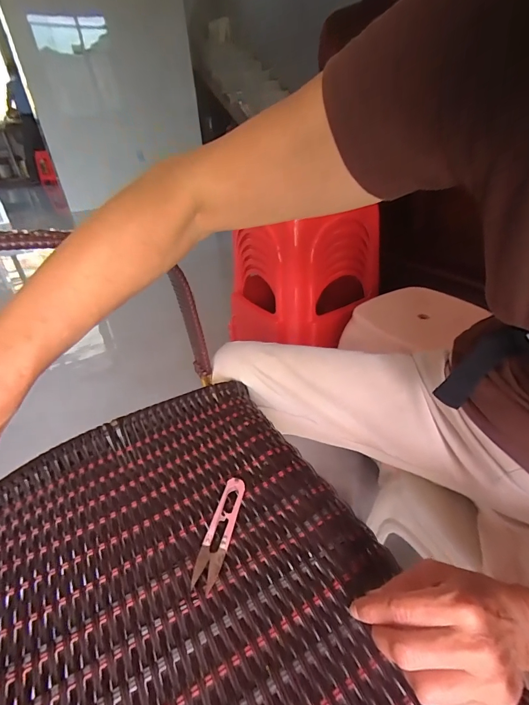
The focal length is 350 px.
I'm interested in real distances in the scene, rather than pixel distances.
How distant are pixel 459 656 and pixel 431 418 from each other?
0.282 m

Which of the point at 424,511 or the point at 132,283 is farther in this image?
the point at 424,511

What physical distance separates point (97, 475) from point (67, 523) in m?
0.055

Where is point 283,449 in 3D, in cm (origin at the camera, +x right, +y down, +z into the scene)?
(2.1, 11.1, 40.5)

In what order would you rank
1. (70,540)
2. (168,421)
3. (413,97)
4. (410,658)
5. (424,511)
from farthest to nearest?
(424,511), (168,421), (70,540), (410,658), (413,97)

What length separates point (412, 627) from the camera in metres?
0.224

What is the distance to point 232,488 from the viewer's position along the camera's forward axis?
35.4 cm

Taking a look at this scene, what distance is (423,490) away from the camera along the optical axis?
51.6 centimetres

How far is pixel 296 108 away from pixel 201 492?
33.7cm

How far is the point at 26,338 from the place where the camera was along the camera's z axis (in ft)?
0.726

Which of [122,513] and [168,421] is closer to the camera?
[122,513]

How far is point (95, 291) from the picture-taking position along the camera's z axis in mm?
238

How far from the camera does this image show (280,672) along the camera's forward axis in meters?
0.239

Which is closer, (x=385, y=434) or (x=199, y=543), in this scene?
(x=199, y=543)

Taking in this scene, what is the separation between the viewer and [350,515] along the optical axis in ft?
1.098

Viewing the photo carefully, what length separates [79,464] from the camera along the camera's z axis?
394 millimetres

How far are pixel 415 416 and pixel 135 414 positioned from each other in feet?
1.184

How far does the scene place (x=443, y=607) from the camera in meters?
0.221

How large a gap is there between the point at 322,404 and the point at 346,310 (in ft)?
1.734

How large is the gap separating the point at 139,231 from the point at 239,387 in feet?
0.986

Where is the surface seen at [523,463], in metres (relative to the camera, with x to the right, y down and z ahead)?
(0.244, 0.105, 0.335)

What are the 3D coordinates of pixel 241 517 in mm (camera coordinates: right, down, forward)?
(-22, 157, 337)

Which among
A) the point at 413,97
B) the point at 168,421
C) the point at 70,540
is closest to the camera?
the point at 413,97
